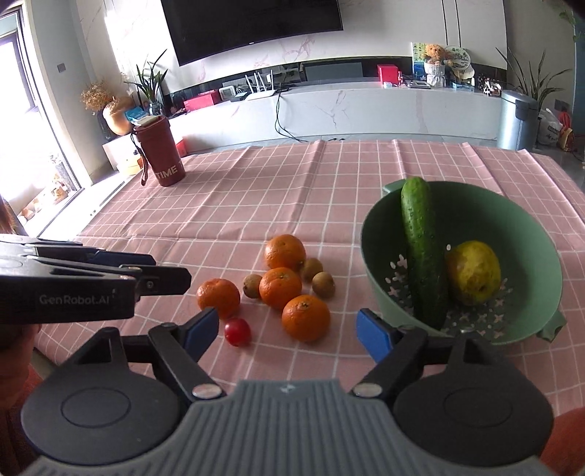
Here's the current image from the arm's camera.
Prompt: Point to the dark red tumbler. Answer in JSON.
Response: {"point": [161, 153]}

Prompt: Any green colander bowl in view? Answer in JSON.
Response: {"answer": true}

Prompt: Where in the image do you see the cucumber, and how far from the camera (in m)? Answer in JSON.
Response: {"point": [420, 252], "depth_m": 0.22}

